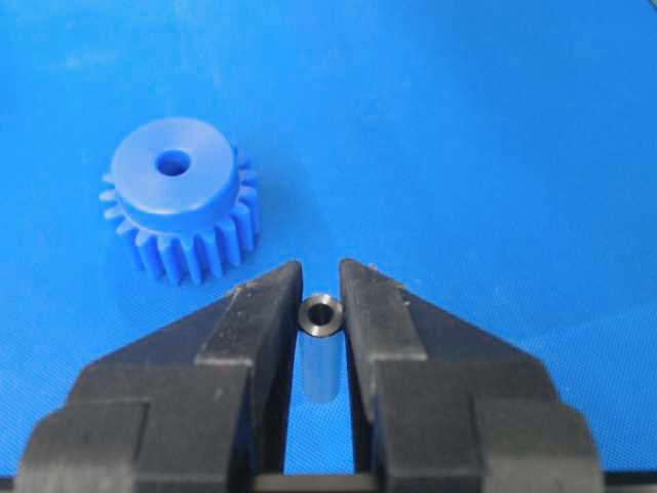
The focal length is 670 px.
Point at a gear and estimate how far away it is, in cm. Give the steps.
Pixel: (183, 211)
Opposite edges: (138, 128), (225, 265)
Apparent size = √((225 − 138)² + (265 − 128)²) = 162 px
Real size ≈ 6.6 cm
Depth = focal length × real size / apparent size = 670 × 6.6 / 162 = 27.3 cm
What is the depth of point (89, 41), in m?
0.367
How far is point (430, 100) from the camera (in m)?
0.346
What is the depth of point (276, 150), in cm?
32.4
